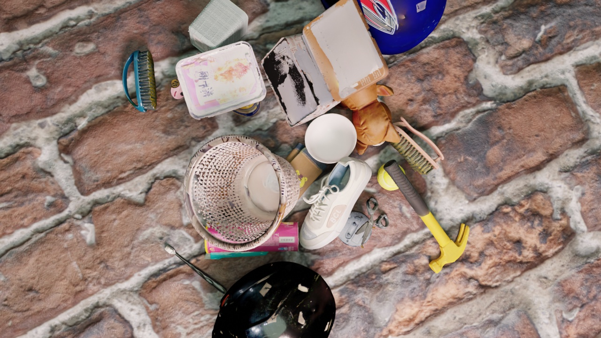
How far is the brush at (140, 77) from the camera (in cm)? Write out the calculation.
Opposite edges: (136, 50), (142, 112)
Actual span across the line of sight ≈ 14.3 cm
Span in the image = √((142 - 136)² + (112 - 50)²) = 62 px
Focal length ≈ 430 px
Distance from the camera = focal length × actual span / span in the image = 430 × 14.3 / 62 = 99.2 cm
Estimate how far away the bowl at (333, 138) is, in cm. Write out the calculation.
Opposite edges: (304, 138), (356, 138)
Actual span across the line of sight ≈ 12.2 cm
Span in the image = 356 - 304 = 52 px
Distance from the camera = focal length × actual span / span in the image = 430 × 12.2 / 52 = 100.9 cm
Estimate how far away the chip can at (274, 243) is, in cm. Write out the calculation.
Opposite edges: (205, 240), (298, 238)
Actual span across the line of sight ≈ 21.5 cm
Span in the image = √((298 - 205)² + (240 - 238)²) = 93 px
Distance from the camera = focal length × actual span / span in the image = 430 × 21.5 / 93 = 99.4 cm
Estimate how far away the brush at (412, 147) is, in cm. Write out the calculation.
Opposite edges: (393, 123), (438, 168)
Actual span across the line of sight ≈ 15.0 cm
Span in the image = √((438 - 393)² + (168 - 123)²) = 64 px
Distance from the camera = focal length × actual span / span in the image = 430 × 15.0 / 64 = 100.8 cm
